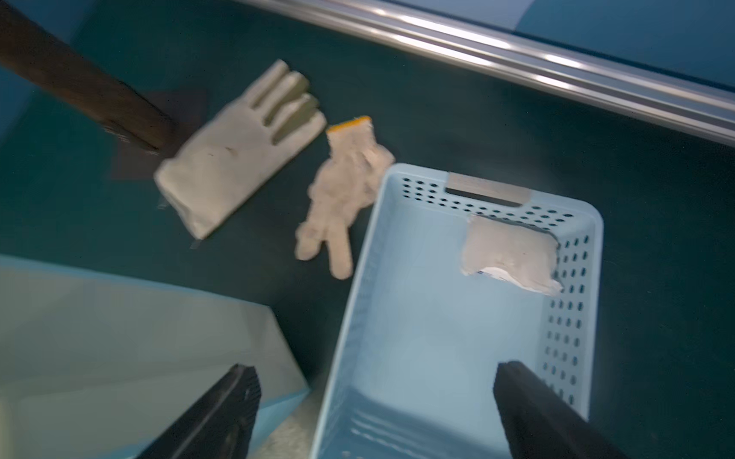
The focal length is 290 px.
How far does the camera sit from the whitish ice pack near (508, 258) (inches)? About 12.7 in
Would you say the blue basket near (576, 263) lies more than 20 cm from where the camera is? Yes
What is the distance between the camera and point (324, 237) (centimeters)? About 38.6 cm
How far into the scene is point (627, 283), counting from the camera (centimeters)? About 32.7 cm
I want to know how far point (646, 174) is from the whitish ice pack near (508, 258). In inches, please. About 8.3 in
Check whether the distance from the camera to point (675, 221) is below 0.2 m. No
